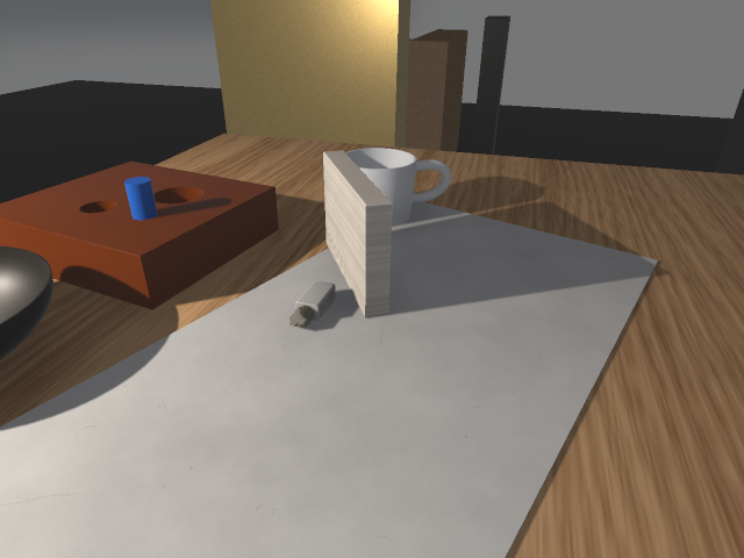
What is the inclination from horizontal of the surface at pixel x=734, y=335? 0°
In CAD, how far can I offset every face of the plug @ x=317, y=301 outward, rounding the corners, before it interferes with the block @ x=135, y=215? 0.098 meters
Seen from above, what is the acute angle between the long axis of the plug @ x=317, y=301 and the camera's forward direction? 19°
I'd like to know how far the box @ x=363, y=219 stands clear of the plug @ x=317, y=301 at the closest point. 0.013 meters
